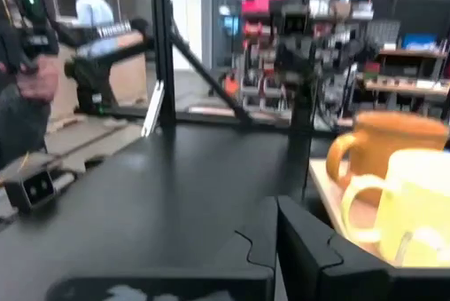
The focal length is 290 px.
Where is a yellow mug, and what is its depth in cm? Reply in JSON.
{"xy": [449, 195], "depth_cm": 19.3}
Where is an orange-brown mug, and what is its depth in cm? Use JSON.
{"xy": [390, 131], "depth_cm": 29.8}
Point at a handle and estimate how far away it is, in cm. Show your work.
Pixel: (348, 139)
Edge pixels: (335, 181), (346, 134)
Size in pixels = sqrt((346 - 335)**2 + (181 - 134)**2) = 48 px
Actual size ~ 5.6 cm
Distance = focal length * actual size / size in pixels = 290 * 5.6 / 48 = 33.8 cm
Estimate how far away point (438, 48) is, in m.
3.561
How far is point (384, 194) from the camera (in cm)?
23.9
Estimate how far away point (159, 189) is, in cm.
44.3
